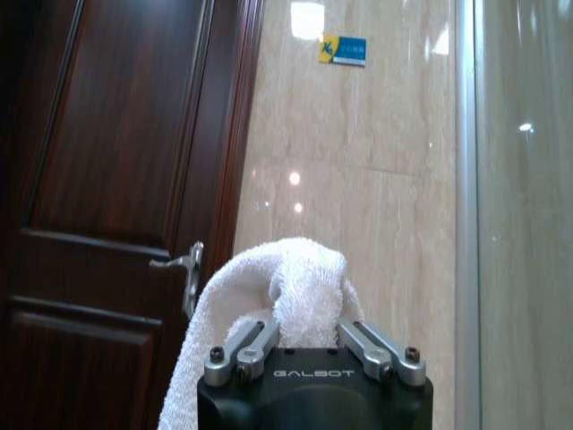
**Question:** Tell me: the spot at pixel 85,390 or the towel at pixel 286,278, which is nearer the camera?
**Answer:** the towel at pixel 286,278

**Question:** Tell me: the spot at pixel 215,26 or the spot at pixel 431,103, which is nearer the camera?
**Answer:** the spot at pixel 431,103

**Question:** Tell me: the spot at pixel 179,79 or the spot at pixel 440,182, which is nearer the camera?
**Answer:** the spot at pixel 440,182

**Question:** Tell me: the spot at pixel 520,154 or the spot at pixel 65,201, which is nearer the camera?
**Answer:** the spot at pixel 520,154

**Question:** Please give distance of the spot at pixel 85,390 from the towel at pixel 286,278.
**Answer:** 80.8 centimeters

